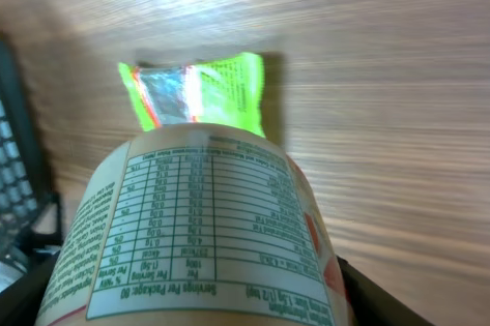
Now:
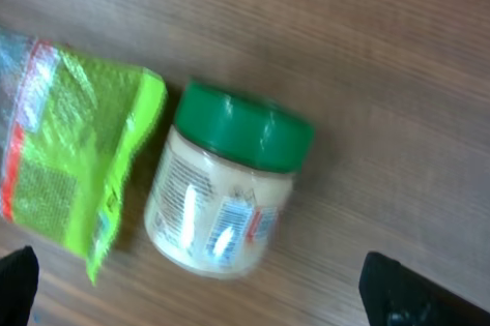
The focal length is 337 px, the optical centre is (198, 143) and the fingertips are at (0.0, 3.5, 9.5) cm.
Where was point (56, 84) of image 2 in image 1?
[202, 83]
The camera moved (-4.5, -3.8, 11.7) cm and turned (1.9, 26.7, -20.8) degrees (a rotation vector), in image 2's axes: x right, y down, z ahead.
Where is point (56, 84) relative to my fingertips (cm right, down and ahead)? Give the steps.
Match in image 1: (202, 83)
Lens distortion: small
Corrected for the turn = (202, 83) rotated by (-1.9, -26.7, 20.8) degrees = (60, 65)
Disparity in y = 65 - 84 = -19 px
Pixels from centre = 65 - 143 = -78 px
Depth = (focal length * move down - pixels from centre * move ahead) / disparity = (337 * (-3.8) - (-78) * 11.7) / (-19) = (-1280.6 - (-912.6)) / (-19) = -368 / (-19) = 19.4 cm
Right of the camera = (x - centre x) * depth / focal length = (56 - 198) * 19.4 / 337 = -8.2 cm
Down from the camera = (y - centre y) * depth / focal length = (84 - 143) * 19.4 / 337 = -3.4 cm
Offset = (right, down, depth) - fingertips = (-8.2, -3.4, 19.4) - (0.0, 3.5, 9.5) = (-8.2, -6.9, 9.9) cm
Between the fingers? no
